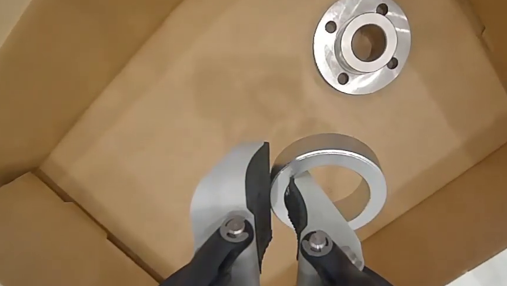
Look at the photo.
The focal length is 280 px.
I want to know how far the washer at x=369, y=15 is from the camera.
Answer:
~143 millimeters.
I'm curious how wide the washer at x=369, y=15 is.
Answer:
~56 millimeters.
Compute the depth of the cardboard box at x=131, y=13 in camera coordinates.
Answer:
~151 millimeters.
